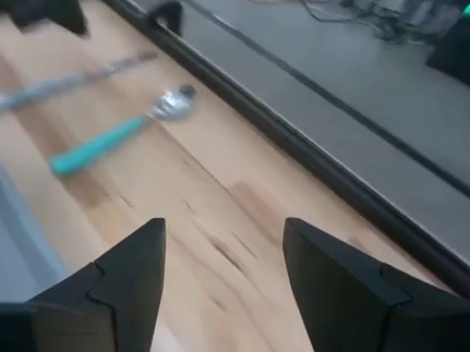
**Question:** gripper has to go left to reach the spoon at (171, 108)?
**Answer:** Yes

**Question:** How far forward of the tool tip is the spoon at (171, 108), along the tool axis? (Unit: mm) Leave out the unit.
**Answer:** 324

